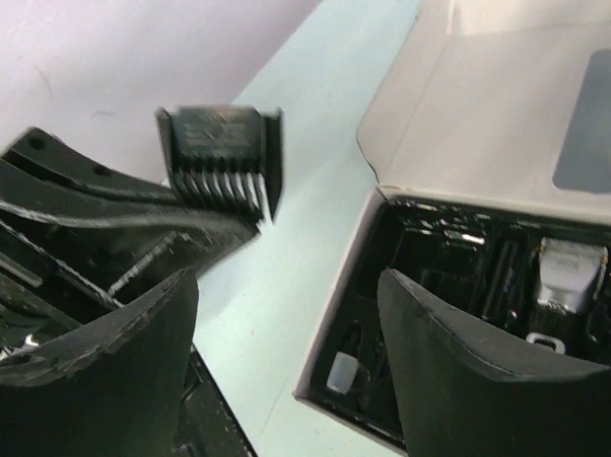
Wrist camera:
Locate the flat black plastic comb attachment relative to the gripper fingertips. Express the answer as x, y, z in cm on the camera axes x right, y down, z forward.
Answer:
-2.6, -4.4, 2.5
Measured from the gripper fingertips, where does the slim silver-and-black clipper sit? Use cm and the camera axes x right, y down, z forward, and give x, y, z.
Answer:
20.6, 1.6, 17.0
